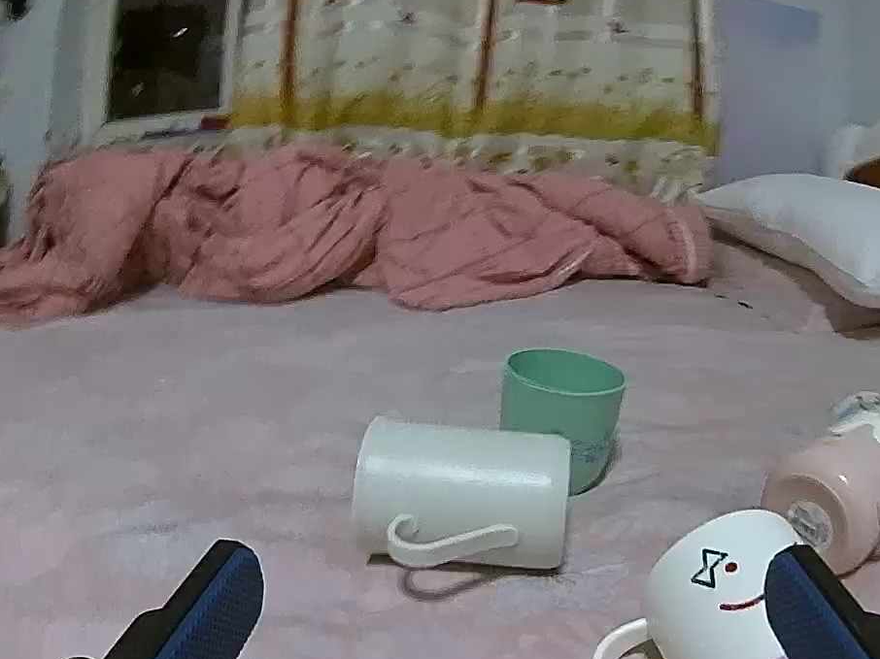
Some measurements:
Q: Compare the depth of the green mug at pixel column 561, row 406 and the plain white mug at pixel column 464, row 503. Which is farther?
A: the green mug
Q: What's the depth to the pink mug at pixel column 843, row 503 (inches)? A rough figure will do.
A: 12 inches
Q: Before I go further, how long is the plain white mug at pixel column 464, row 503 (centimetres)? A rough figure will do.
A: 11 centimetres
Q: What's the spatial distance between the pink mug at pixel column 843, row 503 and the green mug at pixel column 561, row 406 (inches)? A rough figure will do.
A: 8 inches
